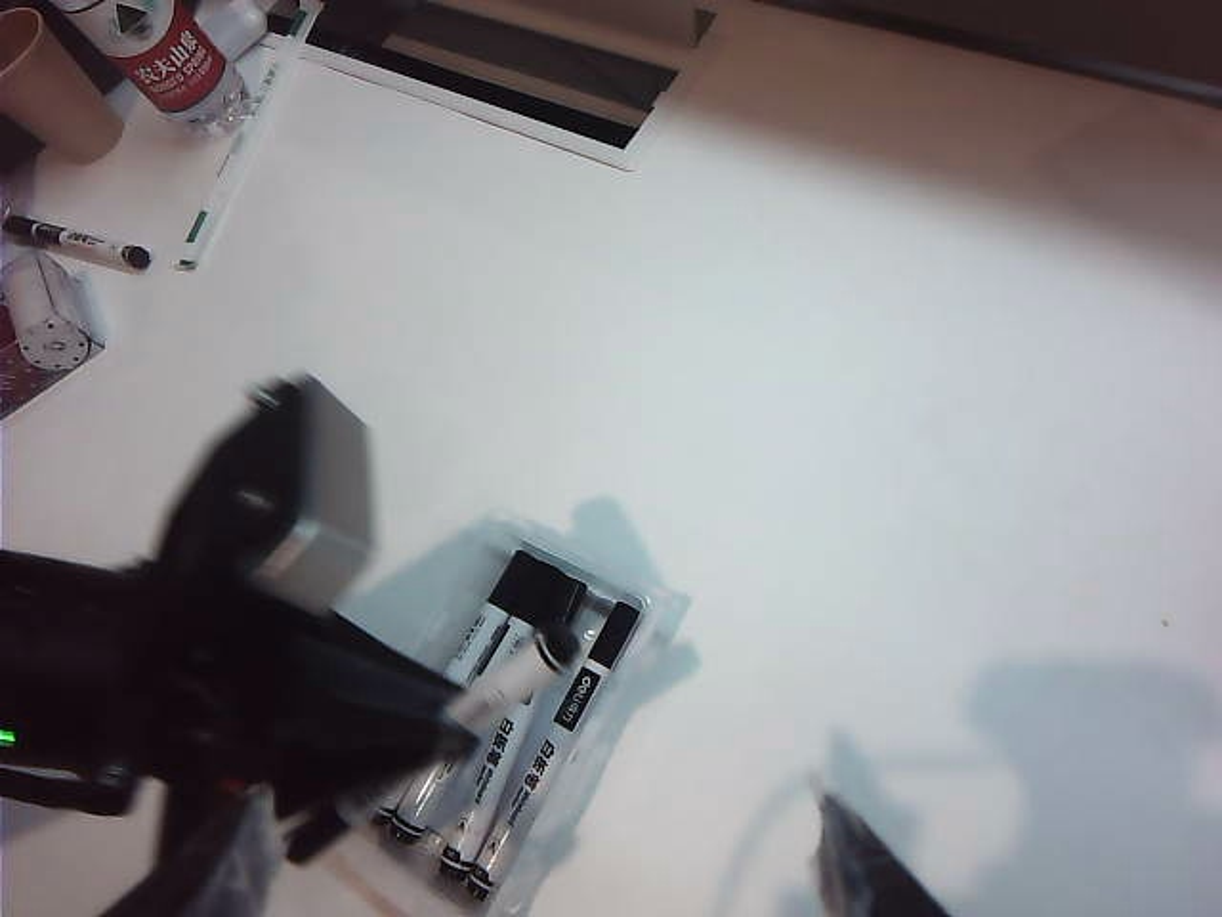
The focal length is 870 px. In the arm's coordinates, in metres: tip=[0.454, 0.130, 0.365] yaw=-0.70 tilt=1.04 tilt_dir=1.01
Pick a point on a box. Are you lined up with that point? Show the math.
Box: pixel (650, 640)
Where the gripper would land if lowered straight down: (773, 880)
Offset right in the image: about -0.054 m
Offset up in the image: about 0.104 m
Image right, in the arm's axes = (cos(yaw), sin(yaw)) = (cos(-0.70), sin(-0.70)) = (0.765, -0.644)
Image up, in the arm's axes = (-sin(yaw), cos(yaw)) = (0.644, 0.765)
Move = offset right * image right + offset up * image up = -0.054 * (0.765, -0.644) + 0.104 * (0.644, 0.765) = (0.026, 0.114) m
New position = tip + move = (0.454, 0.130) + (0.026, 0.114) = (0.480, 0.244) m
Distance to move = sqrt(0.026^2 + 0.114^2) = 0.117 m
Lined up (within 0.02 m)? 0.117 >= 0.02, so no
